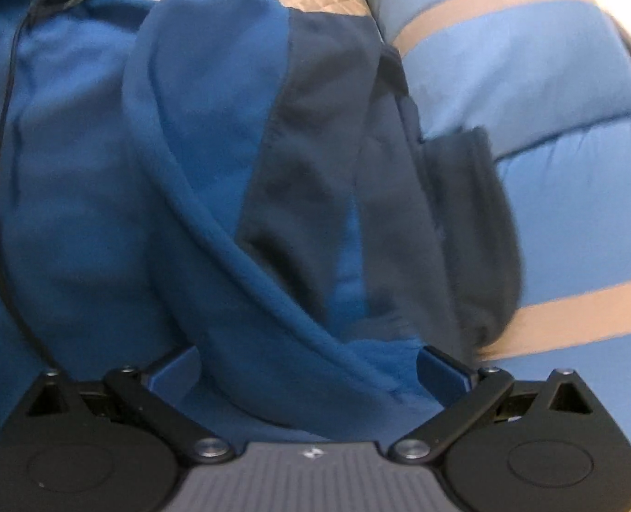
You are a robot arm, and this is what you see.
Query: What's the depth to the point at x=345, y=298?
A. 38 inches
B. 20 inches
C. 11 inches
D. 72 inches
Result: C.
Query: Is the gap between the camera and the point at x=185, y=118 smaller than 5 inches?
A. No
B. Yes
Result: A.
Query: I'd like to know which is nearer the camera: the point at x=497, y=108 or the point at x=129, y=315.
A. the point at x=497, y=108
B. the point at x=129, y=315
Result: B.
